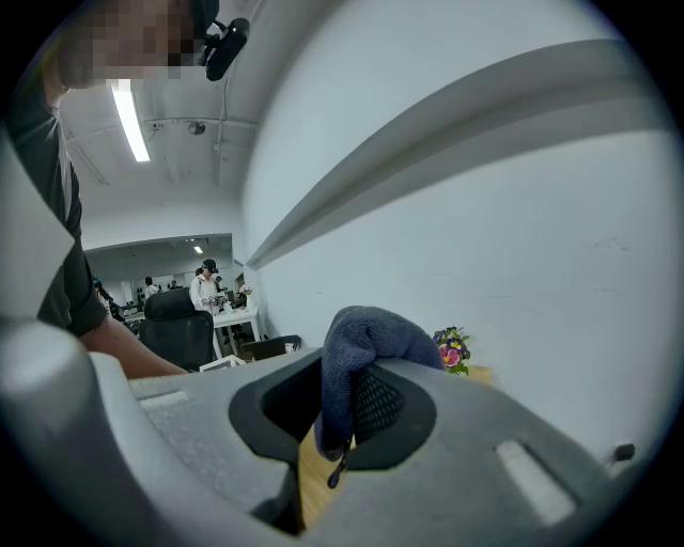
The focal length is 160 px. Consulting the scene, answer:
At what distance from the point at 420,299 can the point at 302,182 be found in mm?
717

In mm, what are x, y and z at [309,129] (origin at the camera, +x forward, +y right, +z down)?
(618, -144, -672)

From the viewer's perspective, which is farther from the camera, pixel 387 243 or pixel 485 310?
pixel 387 243

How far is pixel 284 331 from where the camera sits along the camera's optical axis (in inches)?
69.96

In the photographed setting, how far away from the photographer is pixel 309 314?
3.905ft

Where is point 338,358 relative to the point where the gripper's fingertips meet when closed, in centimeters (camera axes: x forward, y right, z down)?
(-3.0, 0.6, -0.8)

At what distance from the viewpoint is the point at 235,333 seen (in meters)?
2.646

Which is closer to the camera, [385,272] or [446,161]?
[446,161]

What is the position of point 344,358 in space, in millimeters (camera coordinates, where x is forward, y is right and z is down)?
(76, 2, 44)

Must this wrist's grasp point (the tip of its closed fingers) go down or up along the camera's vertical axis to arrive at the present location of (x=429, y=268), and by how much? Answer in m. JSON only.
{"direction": "up", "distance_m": 0.060}

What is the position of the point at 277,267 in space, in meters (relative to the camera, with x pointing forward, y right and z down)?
(1.641, -0.659, -0.033)

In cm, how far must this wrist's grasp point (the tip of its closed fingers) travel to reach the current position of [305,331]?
131.5

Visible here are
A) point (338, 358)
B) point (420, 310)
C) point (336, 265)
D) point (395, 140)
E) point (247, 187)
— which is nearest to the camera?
point (338, 358)

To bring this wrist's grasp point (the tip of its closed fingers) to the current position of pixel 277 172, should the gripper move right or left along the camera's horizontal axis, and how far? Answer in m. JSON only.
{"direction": "left", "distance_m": 0.419}

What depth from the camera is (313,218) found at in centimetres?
96.3

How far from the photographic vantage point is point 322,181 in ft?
1.975

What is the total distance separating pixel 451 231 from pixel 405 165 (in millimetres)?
275

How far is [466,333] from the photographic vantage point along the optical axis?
0.391m

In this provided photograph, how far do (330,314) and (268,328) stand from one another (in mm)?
1955

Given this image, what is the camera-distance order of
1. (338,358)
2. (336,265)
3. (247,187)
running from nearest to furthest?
(338,358) < (336,265) < (247,187)

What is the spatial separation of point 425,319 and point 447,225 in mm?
312

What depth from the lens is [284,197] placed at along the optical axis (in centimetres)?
88.9

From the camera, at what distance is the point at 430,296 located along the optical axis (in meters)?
0.481

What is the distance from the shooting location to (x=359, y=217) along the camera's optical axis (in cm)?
67.6

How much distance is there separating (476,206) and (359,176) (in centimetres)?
44.8

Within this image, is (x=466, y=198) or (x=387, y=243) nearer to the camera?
(x=466, y=198)
